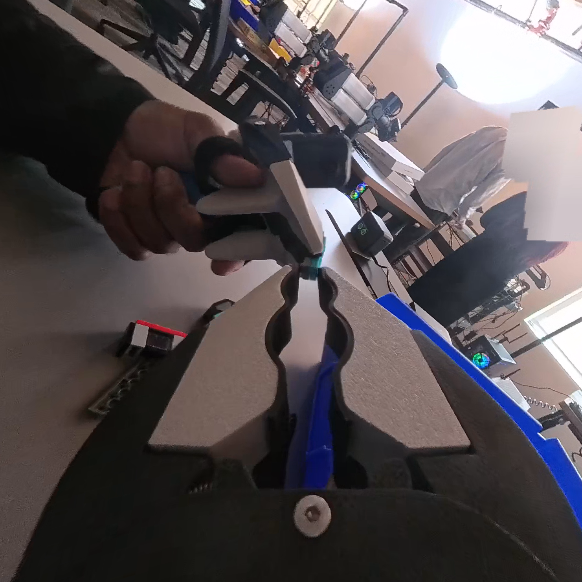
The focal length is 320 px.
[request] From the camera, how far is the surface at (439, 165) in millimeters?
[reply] Along the camera's viewing axis, the surface at (439, 165) is 2177 mm out.
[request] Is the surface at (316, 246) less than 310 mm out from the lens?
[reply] Yes
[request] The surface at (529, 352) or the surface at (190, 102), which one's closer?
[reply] Comparing how far the surface at (190, 102) and the surface at (529, 352) are from the camera, the nearer is the surface at (190, 102).
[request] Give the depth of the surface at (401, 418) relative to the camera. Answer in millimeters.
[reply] Along the camera's viewing axis, the surface at (401, 418) is 68 mm out.
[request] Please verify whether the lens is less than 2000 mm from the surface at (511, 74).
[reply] No
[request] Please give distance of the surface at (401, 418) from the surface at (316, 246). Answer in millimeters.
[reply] The distance separating the surface at (401, 418) and the surface at (316, 246) is roughly 100 mm.
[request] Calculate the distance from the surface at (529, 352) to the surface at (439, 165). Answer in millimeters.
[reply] The segment joining the surface at (529, 352) and the surface at (439, 165) has a length of 2259 mm.
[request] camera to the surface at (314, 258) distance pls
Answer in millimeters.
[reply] The distance from the camera to the surface at (314, 258) comes out to 157 mm.
